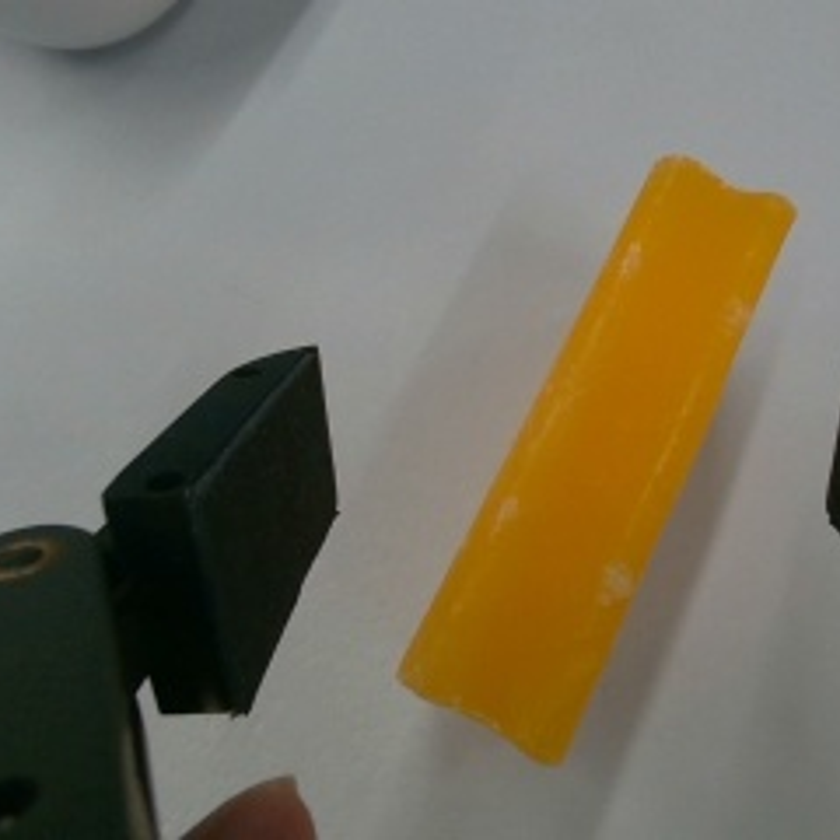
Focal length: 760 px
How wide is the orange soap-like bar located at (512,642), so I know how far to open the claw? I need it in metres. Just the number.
0.028
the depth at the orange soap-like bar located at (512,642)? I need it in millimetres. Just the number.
117
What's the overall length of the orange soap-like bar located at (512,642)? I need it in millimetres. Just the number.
104
